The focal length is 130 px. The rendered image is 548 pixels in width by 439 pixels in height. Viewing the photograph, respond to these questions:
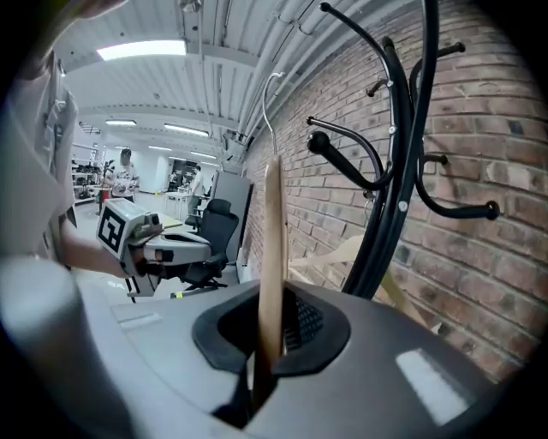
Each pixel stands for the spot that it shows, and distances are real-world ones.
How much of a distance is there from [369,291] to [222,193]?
186.8cm

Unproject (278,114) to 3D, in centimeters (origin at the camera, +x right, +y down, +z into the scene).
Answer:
(2.5, -127.5, 135.6)

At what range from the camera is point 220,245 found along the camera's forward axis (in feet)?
4.484

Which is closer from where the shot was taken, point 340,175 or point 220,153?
point 340,175

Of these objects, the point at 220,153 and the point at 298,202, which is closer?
the point at 298,202

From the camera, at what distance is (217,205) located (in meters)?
1.393

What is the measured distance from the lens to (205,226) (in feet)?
4.655

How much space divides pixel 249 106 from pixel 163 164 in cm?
372.9

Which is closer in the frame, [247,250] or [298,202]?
[298,202]

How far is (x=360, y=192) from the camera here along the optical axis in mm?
382

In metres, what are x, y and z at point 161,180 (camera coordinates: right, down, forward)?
(-3.714, -1.188, 3.272)

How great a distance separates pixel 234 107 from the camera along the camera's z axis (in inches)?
76.81

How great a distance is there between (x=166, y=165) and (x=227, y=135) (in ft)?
7.577

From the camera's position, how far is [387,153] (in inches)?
11.62

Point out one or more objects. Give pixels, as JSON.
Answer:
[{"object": "coat rack", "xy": [402, 188]}, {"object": "wooden hanger", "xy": [273, 231]}]

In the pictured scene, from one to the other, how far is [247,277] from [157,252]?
149.9cm

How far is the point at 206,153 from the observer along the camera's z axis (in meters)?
3.420

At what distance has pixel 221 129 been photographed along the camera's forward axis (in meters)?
2.854
